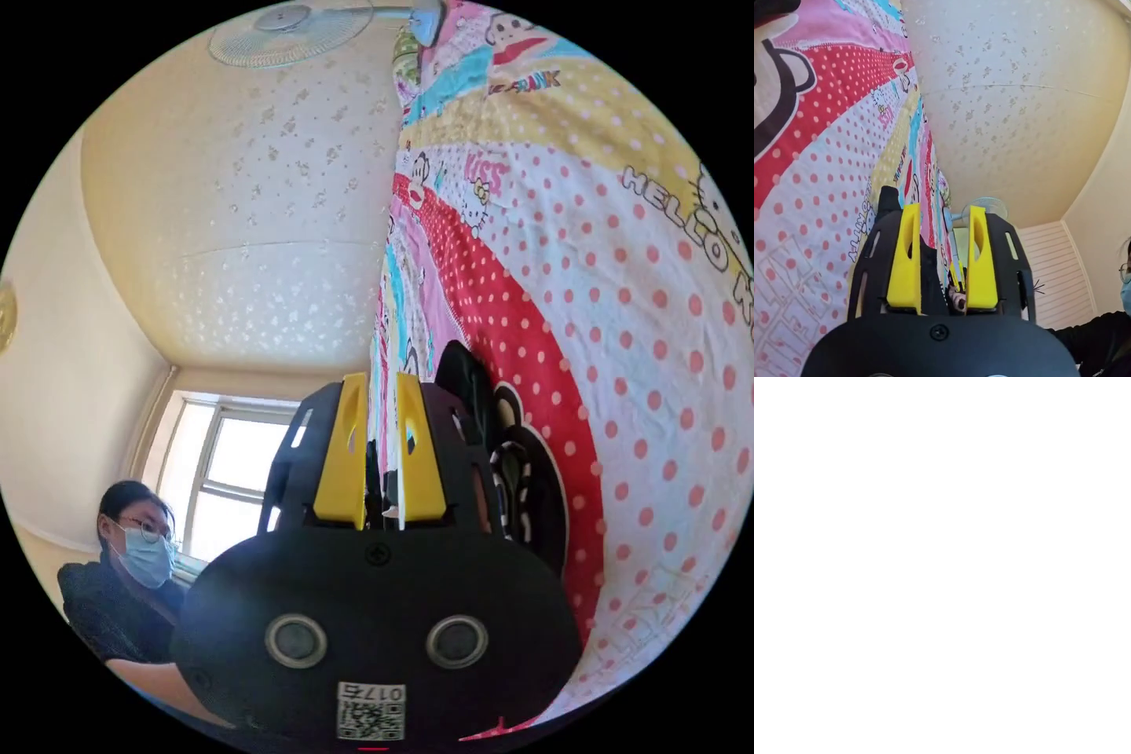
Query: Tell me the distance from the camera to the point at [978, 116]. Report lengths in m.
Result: Close to 1.34 m.
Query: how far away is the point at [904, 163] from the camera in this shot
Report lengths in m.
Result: Roughly 0.48 m from the viewpoint.
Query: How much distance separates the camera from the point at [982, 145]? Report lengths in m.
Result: I'd say 1.57 m.
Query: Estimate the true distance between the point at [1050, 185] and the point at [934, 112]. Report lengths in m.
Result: About 2.10 m, straight-line.
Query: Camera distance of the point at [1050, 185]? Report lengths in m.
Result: Around 2.19 m.
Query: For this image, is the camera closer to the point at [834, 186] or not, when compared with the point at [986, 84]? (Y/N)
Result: Y
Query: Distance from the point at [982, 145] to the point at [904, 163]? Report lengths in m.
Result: ~1.26 m
